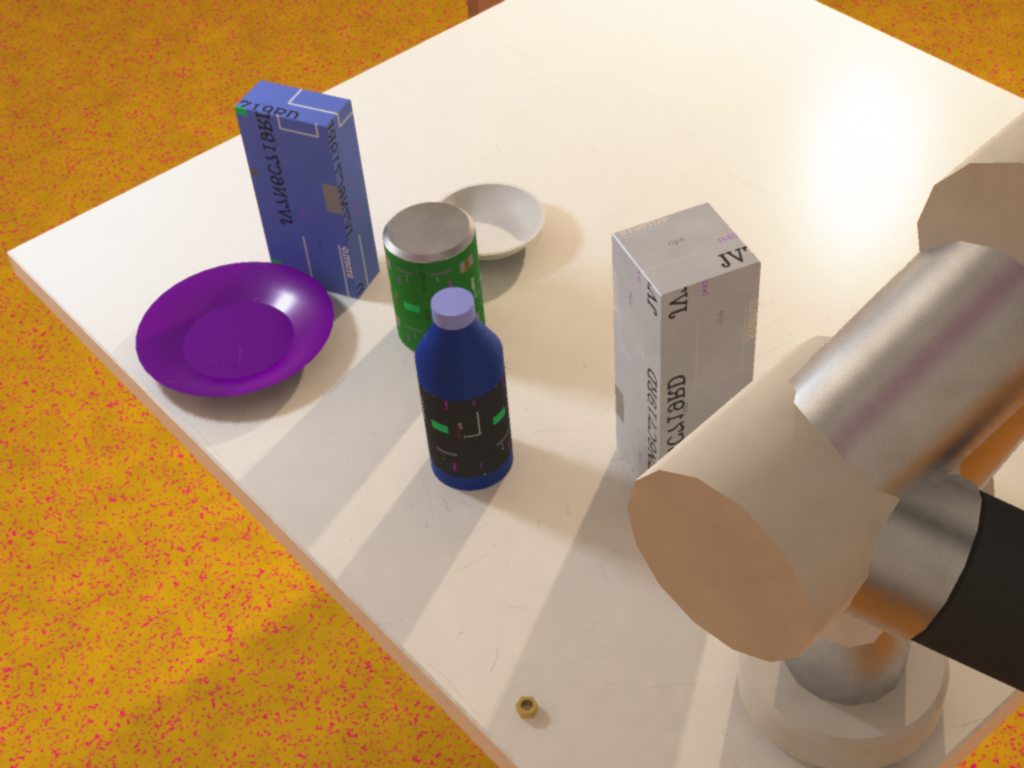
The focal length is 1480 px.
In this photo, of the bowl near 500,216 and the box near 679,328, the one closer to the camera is the box.
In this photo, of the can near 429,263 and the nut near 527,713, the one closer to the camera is the nut.
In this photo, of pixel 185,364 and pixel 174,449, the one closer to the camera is pixel 185,364.
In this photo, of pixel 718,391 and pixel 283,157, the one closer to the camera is pixel 718,391.
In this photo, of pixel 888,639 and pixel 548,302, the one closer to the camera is pixel 888,639.
